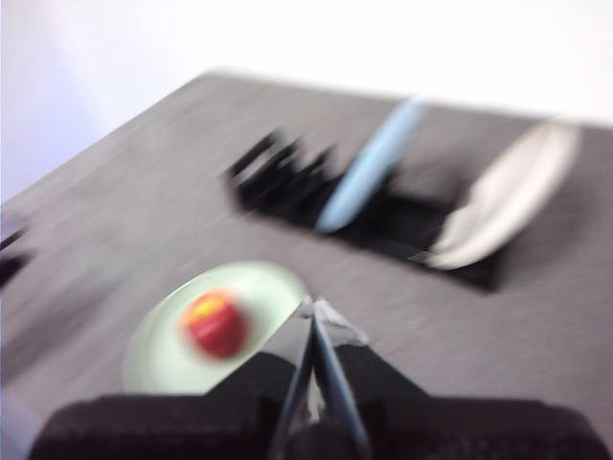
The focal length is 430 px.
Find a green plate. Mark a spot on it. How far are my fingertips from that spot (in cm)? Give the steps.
Where the fingertips would meet: pixel (313, 311), depth: about 13.4 cm
Green plate: pixel (163, 363), depth: about 50.7 cm
Ahead = object depth - fingertip depth = 50.7 - 13.4 = 37.3 cm
Right of the fingertips: about -17.6 cm
Down from the fingertips: about 13.2 cm
Straight-line distance = sqrt(ahead^2 + right^2 + down^2) = sqrt(37.3^2 + (-17.6)^2 + 13.2^2) = 43.3 cm
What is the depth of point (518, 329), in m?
0.473
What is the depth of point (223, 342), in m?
0.469
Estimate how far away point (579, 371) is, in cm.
43.0
